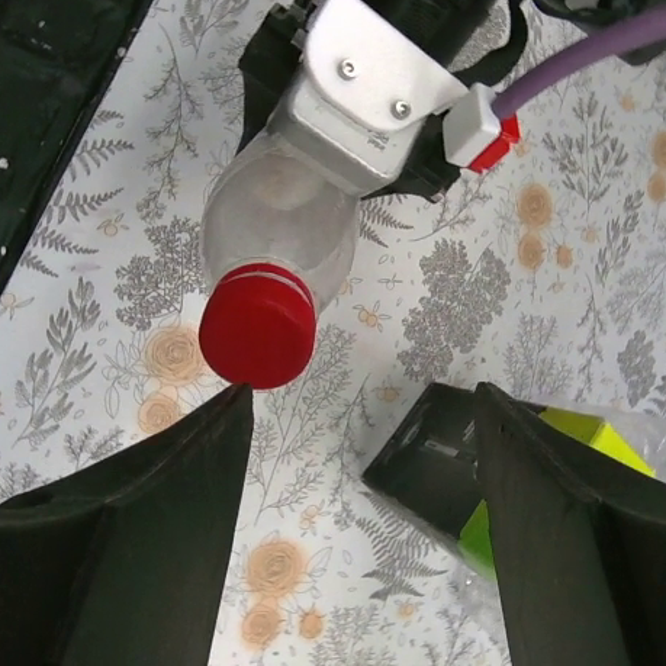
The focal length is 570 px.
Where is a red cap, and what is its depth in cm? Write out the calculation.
Position in the image: (259, 318)
Opposite edges: (205, 312), (314, 338)
Apparent size = √((314 − 205)² + (338 − 312)²) = 112 px
Real size ≈ 3.0 cm
Distance = focal length × real size / apparent size = 570 × 3.0 / 112 = 15.3 cm
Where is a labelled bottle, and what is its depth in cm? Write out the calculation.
Position in the image: (277, 224)
Opposite edges: (202, 235), (336, 294)
Apparent size = √((336 − 202)² + (294 − 235)²) = 146 px
Real size ≈ 5.2 cm
Distance = focal length × real size / apparent size = 570 × 5.2 / 146 = 20.3 cm
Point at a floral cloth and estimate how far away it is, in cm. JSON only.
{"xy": [604, 270], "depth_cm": 54.3}
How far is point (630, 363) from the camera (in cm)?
56.1
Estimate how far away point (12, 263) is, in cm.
34.5
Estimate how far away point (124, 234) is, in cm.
36.8
